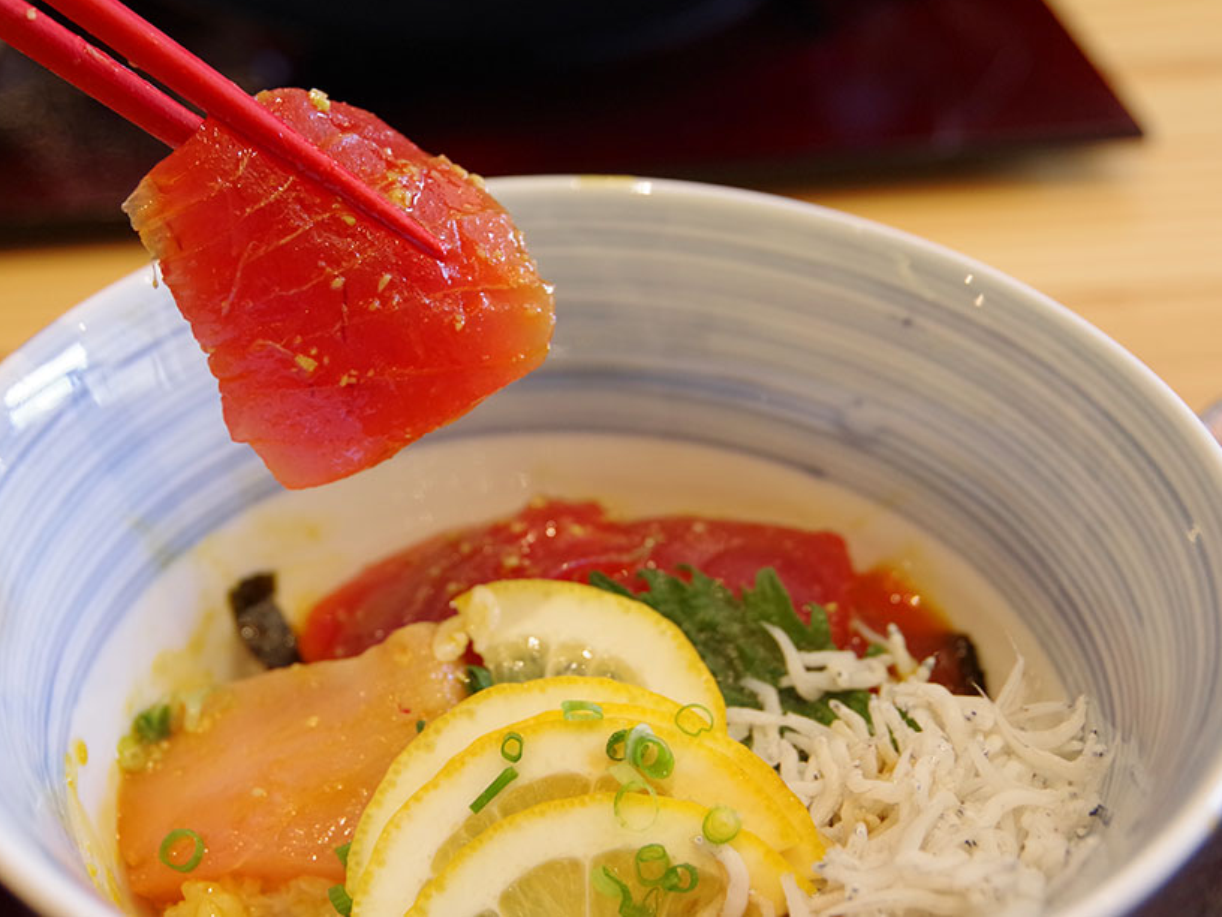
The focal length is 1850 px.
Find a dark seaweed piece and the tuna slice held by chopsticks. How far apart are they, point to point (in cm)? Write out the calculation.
Dark seaweed piece: at (262, 621), depth: about 24.0 cm
Tuna slice held by chopsticks: at (339, 289), depth: about 19.9 cm
Offset in the image plane: about 4.3 cm
Depth offset = 24.0 - 19.9 = 4.1 cm
Distance = sqrt(offset in the image plane^2 + depth offset^2) = sqrt(4.3^2 + 4.1^2) = 5.9 cm
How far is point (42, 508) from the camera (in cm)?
21.2
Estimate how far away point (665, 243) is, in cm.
24.2
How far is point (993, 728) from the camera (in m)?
0.21
